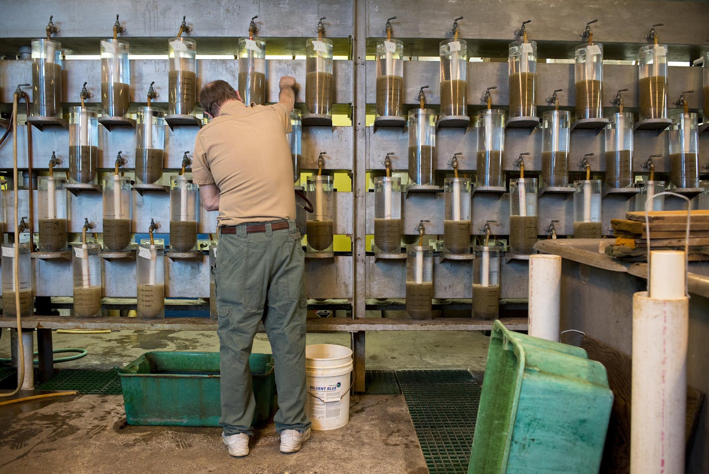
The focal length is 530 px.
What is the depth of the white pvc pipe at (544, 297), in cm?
192.3
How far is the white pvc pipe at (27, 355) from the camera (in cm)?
334.6
